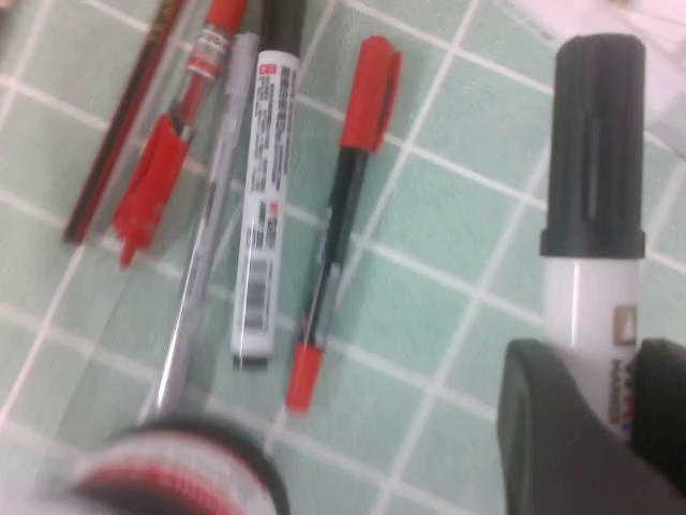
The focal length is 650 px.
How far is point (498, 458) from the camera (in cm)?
25.1
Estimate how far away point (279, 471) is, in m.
0.250
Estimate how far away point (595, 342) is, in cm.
10.4
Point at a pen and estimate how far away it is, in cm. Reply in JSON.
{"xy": [375, 86], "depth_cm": 24.4}
